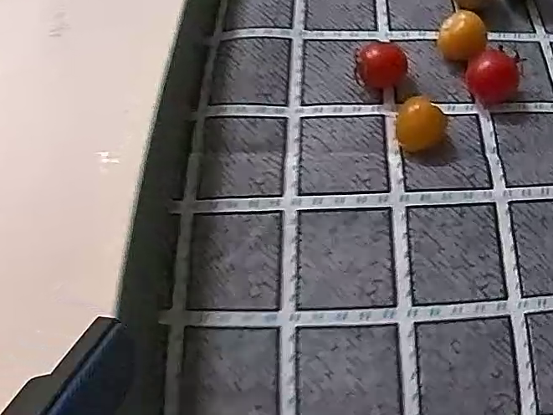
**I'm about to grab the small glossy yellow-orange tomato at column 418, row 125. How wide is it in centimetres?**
Around 1.9 cm across.

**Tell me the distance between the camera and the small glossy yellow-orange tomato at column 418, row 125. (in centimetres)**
19.1 cm or so.

